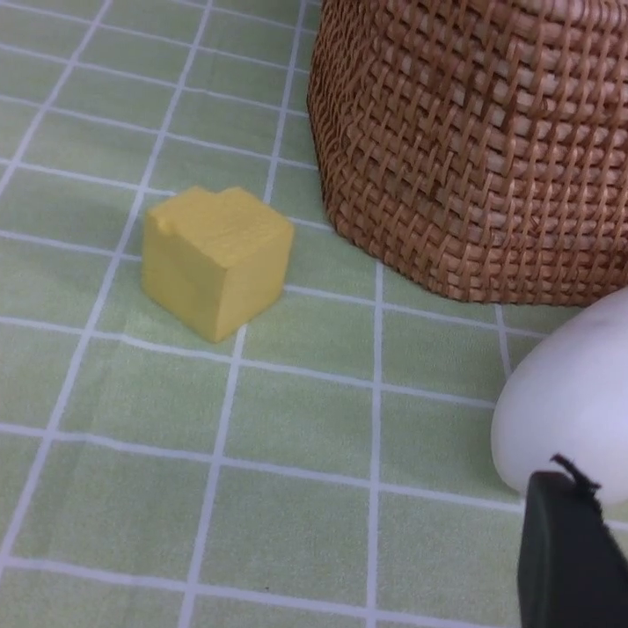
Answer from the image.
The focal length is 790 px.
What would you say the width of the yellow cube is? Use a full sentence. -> A grasp on the yellow cube requires a jaw opening of about 54 mm.
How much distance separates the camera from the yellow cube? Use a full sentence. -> The yellow cube lies at roughly 250 mm from the camera.
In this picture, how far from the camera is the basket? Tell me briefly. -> The depth of the basket is 260 mm.
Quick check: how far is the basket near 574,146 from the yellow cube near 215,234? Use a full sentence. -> The real-world distance between the basket near 574,146 and the yellow cube near 215,234 is approximately 120 mm.
